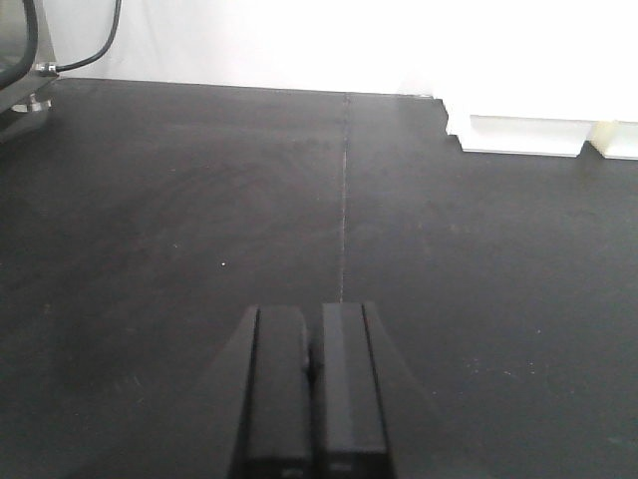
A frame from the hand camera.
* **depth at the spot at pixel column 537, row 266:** 394mm
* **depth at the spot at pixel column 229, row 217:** 441mm
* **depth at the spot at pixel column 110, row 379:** 289mm
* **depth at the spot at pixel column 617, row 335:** 332mm
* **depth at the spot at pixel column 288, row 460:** 70mm
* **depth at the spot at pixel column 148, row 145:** 566mm
